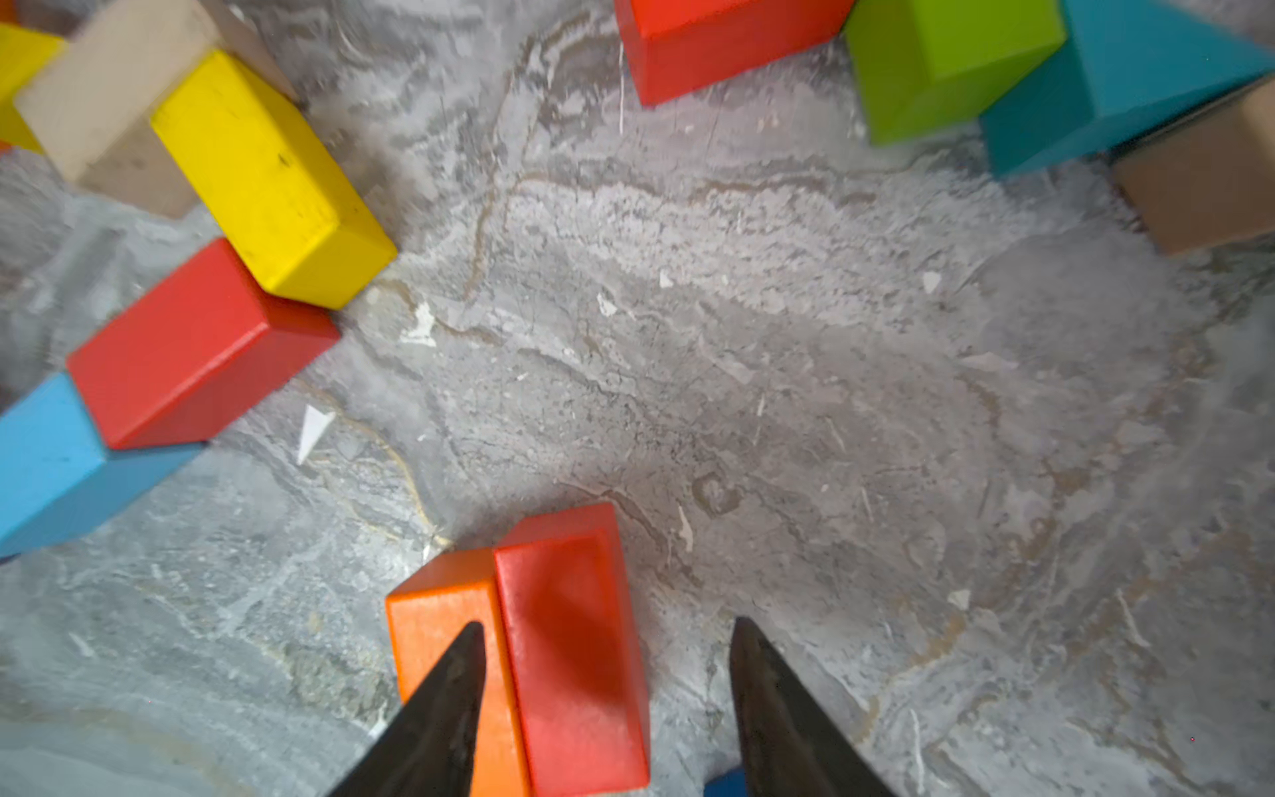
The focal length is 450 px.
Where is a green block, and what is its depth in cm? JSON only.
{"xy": [940, 54], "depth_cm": 10.2}
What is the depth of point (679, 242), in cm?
13.5
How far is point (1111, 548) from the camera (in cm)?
12.5
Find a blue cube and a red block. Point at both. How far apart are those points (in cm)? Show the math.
Blue cube: at (86, 477), depth ≈ 12.6 cm
Red block: at (210, 341), depth ≈ 11.9 cm
Offset across the image ≈ 5.4 cm
Depth offset = 12.6 - 11.9 = 0.7 cm
Total distance = √(offset across the image² + depth offset²) = √(5.4² + 0.7²) = 5.4 cm
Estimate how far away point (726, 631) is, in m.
0.135
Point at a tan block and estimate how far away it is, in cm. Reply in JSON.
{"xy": [86, 106], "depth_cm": 12.1}
